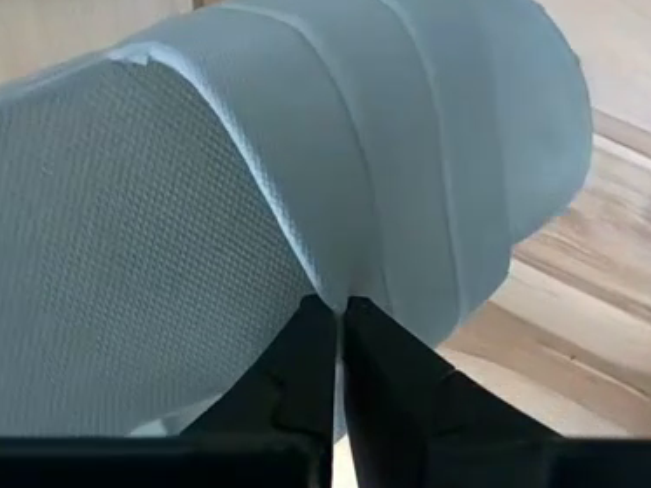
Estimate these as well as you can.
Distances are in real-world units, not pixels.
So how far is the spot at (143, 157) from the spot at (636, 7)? About 32.0 cm.
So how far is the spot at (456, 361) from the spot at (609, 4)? About 23.8 cm.
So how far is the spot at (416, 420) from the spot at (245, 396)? About 1.9 cm.
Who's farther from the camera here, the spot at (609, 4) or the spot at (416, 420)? The spot at (609, 4).
